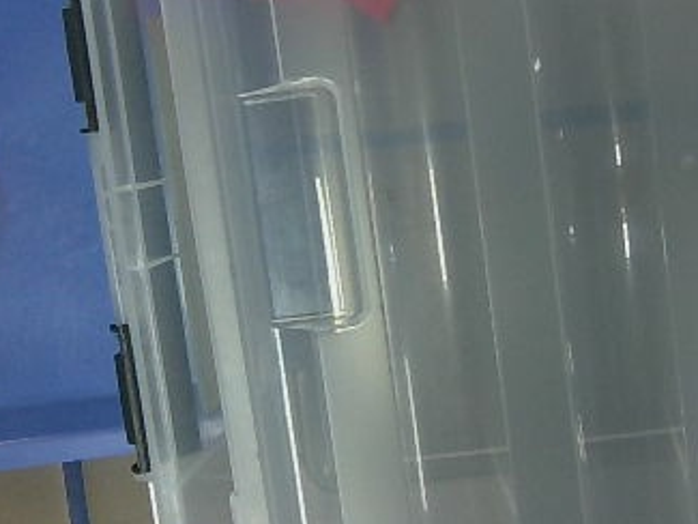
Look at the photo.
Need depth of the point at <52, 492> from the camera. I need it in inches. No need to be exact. 21 inches.
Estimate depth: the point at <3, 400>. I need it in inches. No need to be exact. 21 inches.
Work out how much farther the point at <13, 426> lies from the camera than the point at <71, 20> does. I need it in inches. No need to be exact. 8 inches.
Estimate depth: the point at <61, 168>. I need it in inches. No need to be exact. 20 inches.
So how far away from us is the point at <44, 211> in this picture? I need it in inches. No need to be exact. 20 inches.
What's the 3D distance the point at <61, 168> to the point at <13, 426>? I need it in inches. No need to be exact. 5 inches.
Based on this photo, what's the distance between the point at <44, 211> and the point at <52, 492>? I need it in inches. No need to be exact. 6 inches.
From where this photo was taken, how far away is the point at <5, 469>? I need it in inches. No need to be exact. 20 inches.
